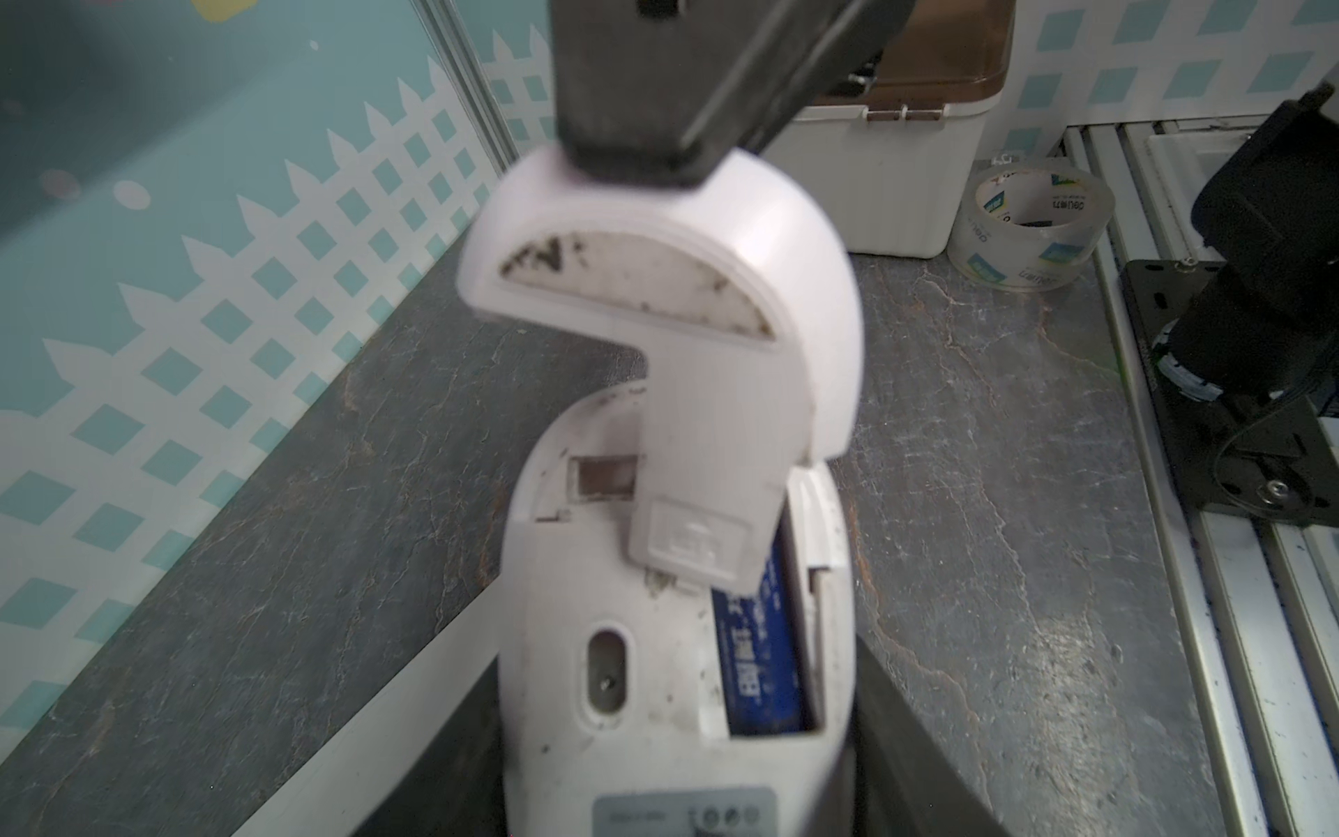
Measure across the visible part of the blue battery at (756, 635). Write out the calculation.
Physical size ≈ 1.2 cm
Edge pixels: (717, 642), (794, 630)
Apparent size = sqrt((794 - 717)^2 + (642 - 630)^2) = 78 px
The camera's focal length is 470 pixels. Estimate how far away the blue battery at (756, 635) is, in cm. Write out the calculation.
Distance = focal length * physical size / apparent size = 470 * 1.2 / 78 = 7.2 cm
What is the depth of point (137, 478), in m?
0.410
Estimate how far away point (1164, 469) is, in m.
0.283
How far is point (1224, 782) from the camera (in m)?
0.205
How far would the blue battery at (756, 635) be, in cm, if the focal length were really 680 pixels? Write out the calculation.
Distance = focal length * physical size / apparent size = 680 * 1.2 / 78 = 10.5 cm
